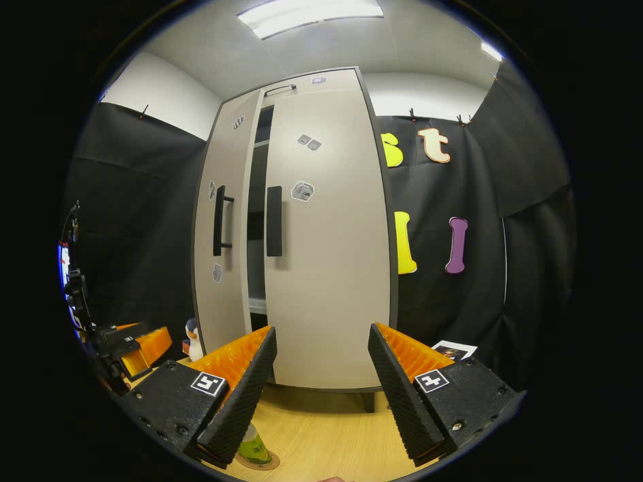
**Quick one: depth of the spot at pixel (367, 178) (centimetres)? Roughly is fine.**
35 centimetres

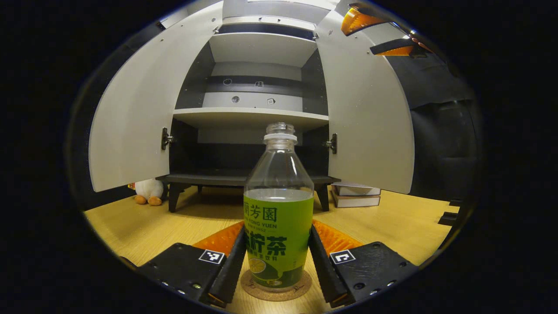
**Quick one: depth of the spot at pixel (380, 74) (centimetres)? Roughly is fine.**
17 centimetres

